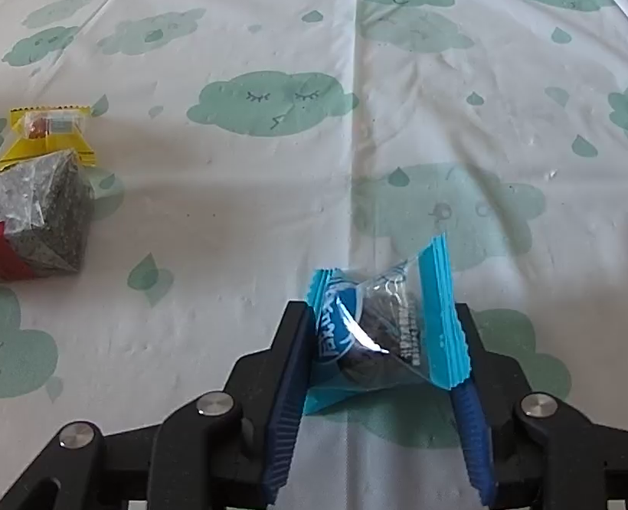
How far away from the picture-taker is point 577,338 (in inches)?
4.80

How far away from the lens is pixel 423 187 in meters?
0.159

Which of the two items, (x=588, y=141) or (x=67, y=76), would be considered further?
(x=67, y=76)

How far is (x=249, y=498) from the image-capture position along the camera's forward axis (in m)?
0.071

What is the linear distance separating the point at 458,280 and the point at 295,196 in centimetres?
6.3

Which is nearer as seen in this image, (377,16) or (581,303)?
(581,303)

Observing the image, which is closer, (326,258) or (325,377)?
(325,377)

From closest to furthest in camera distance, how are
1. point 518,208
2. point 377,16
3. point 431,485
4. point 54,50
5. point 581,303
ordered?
point 431,485 → point 581,303 → point 518,208 → point 377,16 → point 54,50

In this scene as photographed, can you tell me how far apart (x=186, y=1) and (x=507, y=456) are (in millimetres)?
292

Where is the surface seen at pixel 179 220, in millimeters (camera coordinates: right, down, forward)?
(-48, -11, 162)

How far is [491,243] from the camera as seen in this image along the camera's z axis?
14.3cm

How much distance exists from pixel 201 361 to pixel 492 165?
120mm

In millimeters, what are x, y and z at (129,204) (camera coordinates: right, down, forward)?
(-70, -17, 169)

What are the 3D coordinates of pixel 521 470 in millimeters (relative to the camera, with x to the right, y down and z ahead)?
(32, 37, 66)

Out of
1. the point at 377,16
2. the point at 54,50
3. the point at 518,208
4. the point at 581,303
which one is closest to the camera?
the point at 581,303

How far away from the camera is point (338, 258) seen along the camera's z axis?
0.482ft

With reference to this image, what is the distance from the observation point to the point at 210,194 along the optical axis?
167 mm

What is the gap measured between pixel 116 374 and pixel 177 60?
15.9 cm

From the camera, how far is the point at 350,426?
119 mm

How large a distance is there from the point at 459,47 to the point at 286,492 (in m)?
0.201

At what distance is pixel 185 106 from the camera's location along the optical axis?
19.6cm

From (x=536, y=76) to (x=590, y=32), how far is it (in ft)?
0.215

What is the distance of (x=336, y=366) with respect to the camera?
10.6cm
